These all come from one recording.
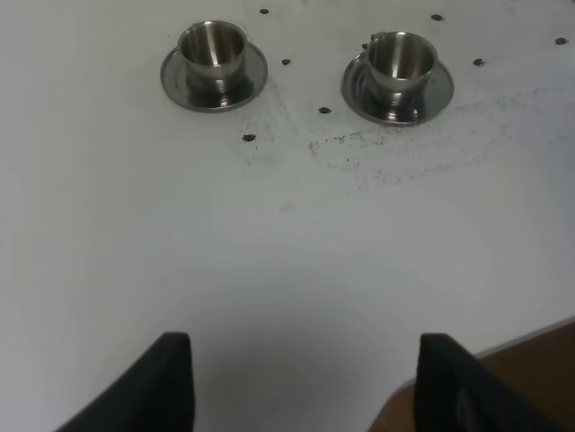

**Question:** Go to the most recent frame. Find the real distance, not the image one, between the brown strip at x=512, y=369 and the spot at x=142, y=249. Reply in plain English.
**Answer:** 24.9 centimetres

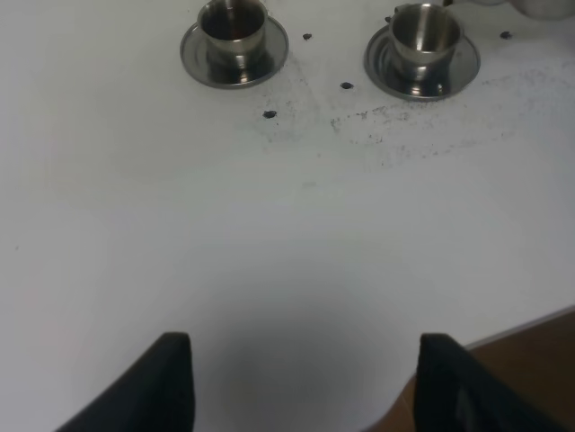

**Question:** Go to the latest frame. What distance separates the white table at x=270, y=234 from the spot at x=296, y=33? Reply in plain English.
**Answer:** About 21.5 centimetres, straight-line.

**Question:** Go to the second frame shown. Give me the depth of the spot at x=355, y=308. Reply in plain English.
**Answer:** About 36.8 centimetres.

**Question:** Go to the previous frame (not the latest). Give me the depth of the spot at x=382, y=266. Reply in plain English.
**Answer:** It's about 36.8 centimetres away.

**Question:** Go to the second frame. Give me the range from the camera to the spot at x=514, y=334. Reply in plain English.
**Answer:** Looks like 35.5 centimetres.

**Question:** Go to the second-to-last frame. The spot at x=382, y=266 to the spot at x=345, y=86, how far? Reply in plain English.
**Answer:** It comes to 16.7 centimetres.

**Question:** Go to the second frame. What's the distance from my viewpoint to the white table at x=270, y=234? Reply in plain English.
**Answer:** Estimated at 39.9 centimetres.

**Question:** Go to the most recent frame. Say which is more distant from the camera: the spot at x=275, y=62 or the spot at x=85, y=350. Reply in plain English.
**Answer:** The spot at x=275, y=62, by depth.

